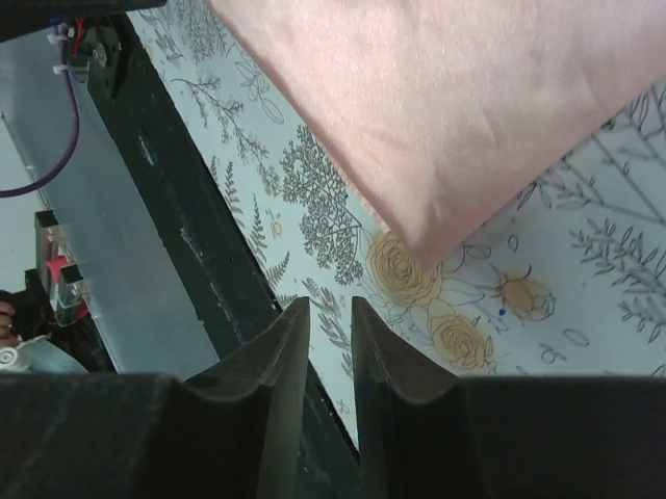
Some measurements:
Camera distance of the point at x=108, y=192? Tell me briefly.
Answer:
18.0 in, roughly.
camera to the point at x=83, y=342 longer than camera to the point at x=52, y=83? True or false?
Answer:
True.
Estimate the distance from the camera to the point at x=387, y=88. Answer in a sentence.
Answer:
It's 6.5 in away.
What's the depth to the point at x=370, y=245? Answer in a sentence.
Answer:
The point at x=370, y=245 sits about 7.9 in away.
